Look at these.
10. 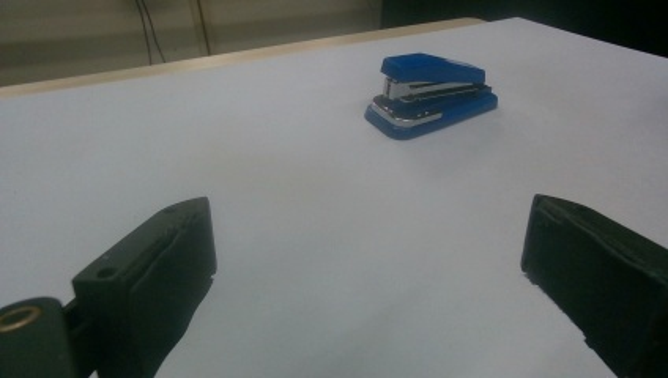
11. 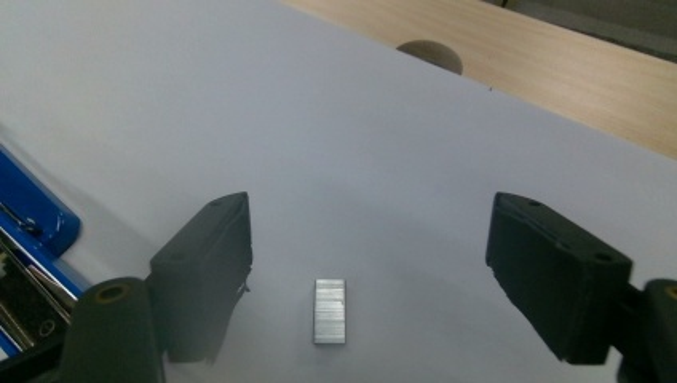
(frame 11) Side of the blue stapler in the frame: left.
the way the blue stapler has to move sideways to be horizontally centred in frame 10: left.
